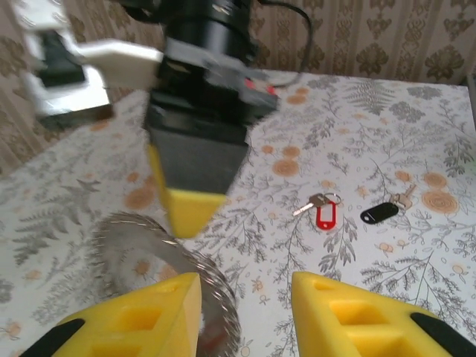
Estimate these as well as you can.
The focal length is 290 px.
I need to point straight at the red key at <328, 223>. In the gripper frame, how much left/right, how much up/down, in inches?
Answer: right: 4.1 inches, down: 5.1 inches
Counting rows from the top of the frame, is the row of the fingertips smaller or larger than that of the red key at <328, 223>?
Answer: larger
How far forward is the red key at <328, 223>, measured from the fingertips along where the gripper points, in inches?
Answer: 8.8 inches
